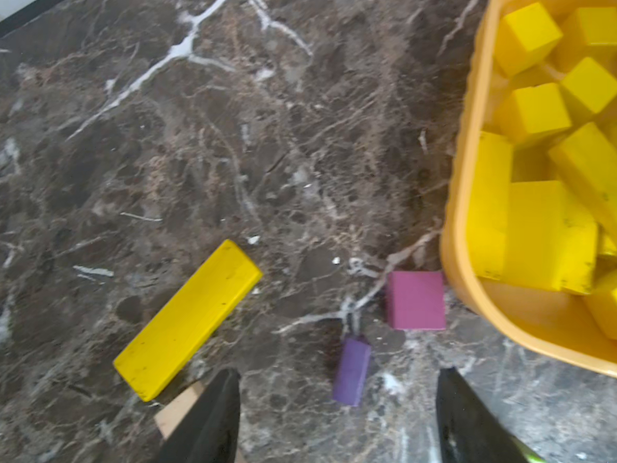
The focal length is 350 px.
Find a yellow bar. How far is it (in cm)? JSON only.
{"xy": [184, 323], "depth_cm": 20.5}
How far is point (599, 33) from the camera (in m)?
0.240
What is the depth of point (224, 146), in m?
0.249
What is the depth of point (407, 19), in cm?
27.8
